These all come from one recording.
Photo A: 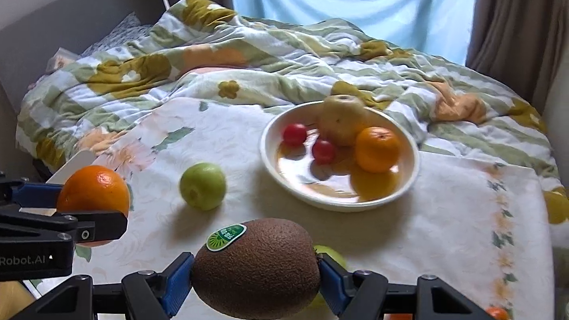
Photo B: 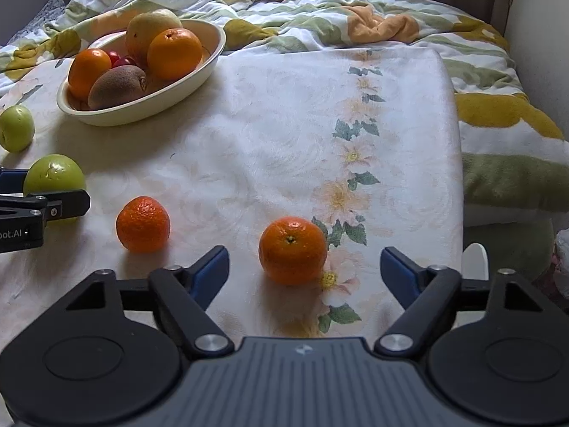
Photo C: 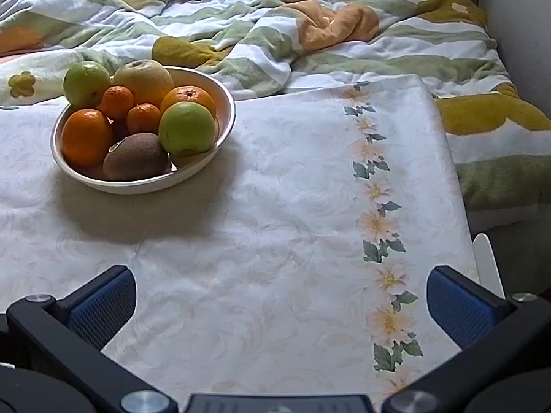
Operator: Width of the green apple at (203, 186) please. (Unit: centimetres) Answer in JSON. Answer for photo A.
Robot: {"estimate_cm": 5}
